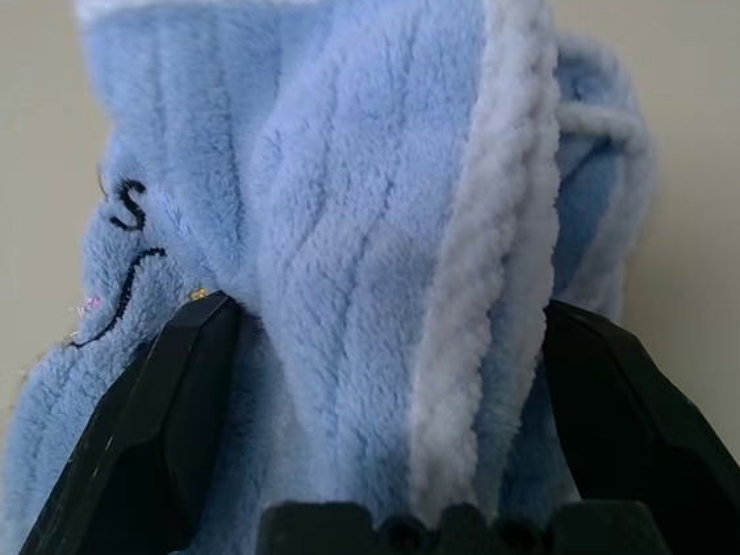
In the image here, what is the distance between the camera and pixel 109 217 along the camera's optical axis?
4.32 inches

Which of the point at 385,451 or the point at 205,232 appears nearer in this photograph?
the point at 385,451

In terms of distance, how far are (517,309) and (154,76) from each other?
0.087 m

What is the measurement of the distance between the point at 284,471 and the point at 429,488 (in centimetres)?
3.1

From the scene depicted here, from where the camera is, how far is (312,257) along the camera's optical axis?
0.271 ft

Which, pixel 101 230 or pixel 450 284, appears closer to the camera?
pixel 450 284

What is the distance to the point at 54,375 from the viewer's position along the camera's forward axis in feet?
0.333

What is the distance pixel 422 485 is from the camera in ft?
0.239

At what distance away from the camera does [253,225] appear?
10.1 cm

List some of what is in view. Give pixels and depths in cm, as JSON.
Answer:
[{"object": "rag", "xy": [370, 224], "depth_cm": 8.2}]

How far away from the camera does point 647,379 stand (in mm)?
87

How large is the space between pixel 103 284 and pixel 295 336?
0.168ft

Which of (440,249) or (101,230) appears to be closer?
(440,249)

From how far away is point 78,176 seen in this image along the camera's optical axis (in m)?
0.178

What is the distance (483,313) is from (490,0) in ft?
0.171

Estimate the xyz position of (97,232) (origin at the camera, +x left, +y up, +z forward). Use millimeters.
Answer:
(59, 10, 109)

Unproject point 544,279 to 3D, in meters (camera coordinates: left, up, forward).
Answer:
(-0.028, 0.000, 0.083)

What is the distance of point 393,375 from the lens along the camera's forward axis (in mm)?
76
